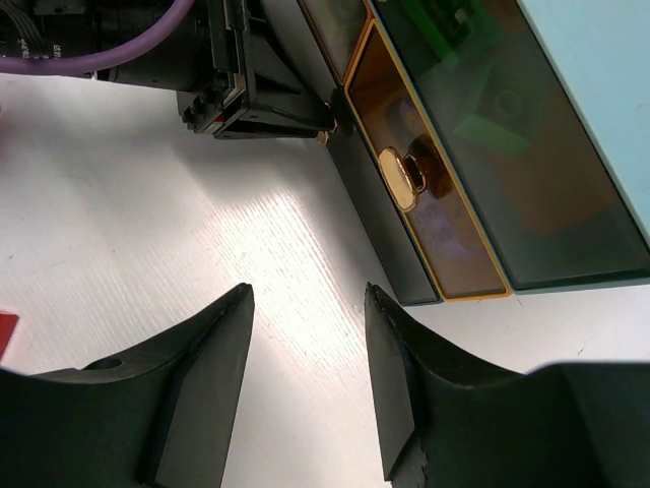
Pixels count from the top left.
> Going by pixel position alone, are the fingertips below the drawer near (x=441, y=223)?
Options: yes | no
yes
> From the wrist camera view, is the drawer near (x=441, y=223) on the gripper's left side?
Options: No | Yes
No
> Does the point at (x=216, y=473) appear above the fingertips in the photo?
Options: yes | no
no
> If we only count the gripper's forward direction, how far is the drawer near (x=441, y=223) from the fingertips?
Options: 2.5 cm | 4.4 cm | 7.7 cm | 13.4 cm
7.7 cm
